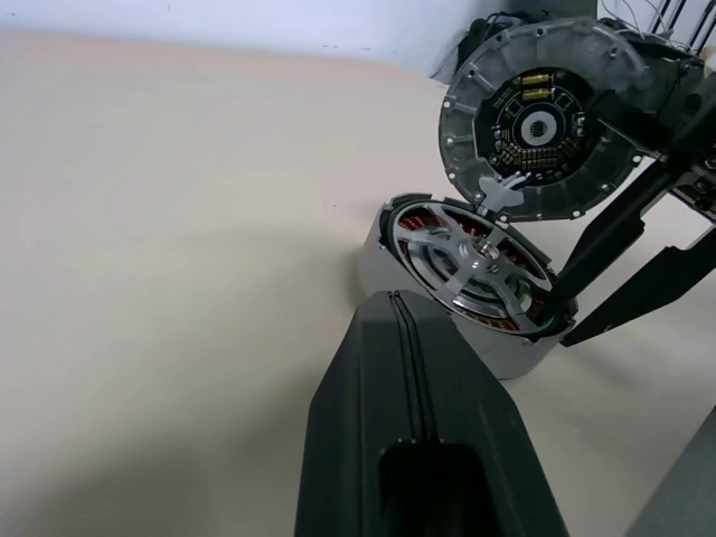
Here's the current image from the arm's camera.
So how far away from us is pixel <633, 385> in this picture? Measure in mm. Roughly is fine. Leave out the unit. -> 191
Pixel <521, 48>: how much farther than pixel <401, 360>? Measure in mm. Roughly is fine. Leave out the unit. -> 95
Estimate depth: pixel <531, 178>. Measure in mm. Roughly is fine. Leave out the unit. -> 184
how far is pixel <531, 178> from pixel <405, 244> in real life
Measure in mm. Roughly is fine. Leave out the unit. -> 60
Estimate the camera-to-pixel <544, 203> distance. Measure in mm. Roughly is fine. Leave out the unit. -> 187
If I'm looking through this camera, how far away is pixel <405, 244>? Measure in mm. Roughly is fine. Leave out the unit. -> 184
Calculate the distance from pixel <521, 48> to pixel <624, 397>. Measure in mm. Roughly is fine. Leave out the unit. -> 146
